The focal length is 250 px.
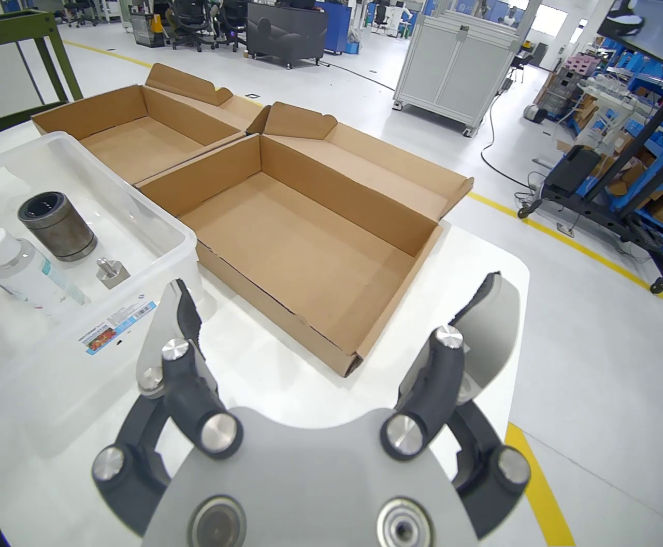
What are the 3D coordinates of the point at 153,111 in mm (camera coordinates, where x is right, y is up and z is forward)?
(-360, 331, 515)

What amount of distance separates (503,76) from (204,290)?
9.868 ft

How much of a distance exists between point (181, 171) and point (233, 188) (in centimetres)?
9.2

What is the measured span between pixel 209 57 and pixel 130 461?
4.503 metres

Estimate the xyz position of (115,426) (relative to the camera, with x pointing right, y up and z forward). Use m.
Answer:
(-0.173, -0.138, 0.198)

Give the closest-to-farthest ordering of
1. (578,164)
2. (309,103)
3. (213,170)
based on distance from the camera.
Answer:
(213,170) < (578,164) < (309,103)

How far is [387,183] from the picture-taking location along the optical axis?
43.2 centimetres

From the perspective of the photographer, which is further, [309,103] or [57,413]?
[309,103]

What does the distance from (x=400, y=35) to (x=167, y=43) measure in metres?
4.983

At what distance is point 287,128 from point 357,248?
264mm

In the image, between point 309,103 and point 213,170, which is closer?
point 213,170

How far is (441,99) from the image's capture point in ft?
7.772

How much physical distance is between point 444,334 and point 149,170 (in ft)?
1.676

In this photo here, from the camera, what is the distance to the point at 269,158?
422 millimetres

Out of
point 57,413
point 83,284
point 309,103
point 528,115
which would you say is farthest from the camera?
point 528,115

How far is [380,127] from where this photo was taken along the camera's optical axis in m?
2.328

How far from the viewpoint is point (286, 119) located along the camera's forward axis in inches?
17.06

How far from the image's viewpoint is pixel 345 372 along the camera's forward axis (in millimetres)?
228

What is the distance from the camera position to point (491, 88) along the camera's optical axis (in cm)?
210.6

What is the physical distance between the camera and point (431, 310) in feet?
1.028

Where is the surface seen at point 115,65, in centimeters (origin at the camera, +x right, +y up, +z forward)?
(-234.9, 229.7, 262.9)

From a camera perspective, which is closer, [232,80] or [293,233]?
[293,233]

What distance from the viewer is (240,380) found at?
0.235m
